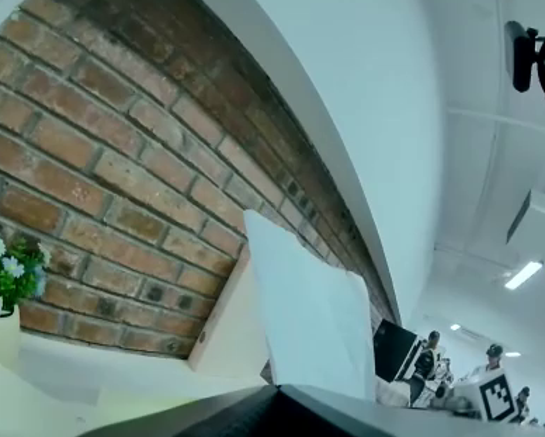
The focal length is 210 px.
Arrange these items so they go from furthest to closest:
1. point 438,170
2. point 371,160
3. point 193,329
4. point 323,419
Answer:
point 438,170 > point 371,160 > point 193,329 > point 323,419

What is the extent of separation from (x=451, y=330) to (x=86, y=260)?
18.381 feet

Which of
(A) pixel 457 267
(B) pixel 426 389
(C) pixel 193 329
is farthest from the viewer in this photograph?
(A) pixel 457 267

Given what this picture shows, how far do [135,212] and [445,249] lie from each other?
13.002 feet

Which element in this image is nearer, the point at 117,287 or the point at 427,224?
the point at 117,287

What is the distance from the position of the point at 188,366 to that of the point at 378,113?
885 mm

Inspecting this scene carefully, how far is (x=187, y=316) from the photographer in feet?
1.453

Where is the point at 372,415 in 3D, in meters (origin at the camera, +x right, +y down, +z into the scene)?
(0.039, 0.069, 0.052)

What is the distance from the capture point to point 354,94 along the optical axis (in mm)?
505

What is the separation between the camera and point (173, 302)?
0.417 metres

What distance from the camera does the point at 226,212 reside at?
0.492 m

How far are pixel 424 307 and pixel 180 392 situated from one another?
499.6 cm

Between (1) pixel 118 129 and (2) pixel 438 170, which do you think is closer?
(1) pixel 118 129

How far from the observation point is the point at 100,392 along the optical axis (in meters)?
0.199

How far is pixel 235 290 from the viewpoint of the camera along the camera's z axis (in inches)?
17.75

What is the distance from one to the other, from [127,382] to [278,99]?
70.4 cm

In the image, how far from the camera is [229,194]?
492 mm

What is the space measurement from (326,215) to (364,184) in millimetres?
194

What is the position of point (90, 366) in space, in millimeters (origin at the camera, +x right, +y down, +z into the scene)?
(-326, 235, 240)

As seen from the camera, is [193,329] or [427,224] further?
[427,224]

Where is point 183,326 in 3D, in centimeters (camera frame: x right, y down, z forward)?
(-21.6, 24.9, 43.5)

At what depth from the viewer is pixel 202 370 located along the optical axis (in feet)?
1.331

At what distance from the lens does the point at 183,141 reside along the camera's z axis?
0.402 m
